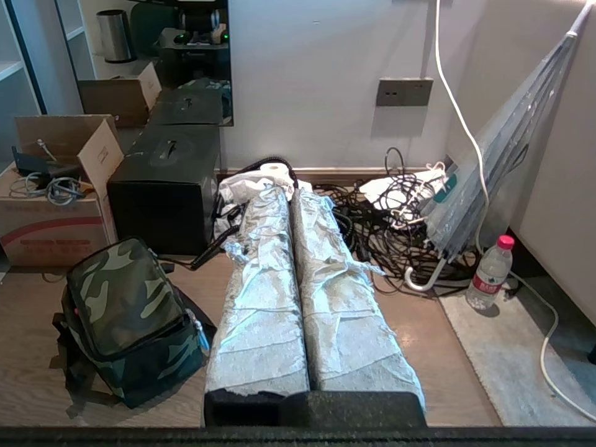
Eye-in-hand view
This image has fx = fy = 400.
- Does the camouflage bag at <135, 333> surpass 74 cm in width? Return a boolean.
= False
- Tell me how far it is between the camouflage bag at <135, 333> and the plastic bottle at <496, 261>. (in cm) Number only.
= 81.0
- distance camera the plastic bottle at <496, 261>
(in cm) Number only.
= 92.2
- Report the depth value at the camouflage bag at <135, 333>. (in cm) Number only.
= 75.0
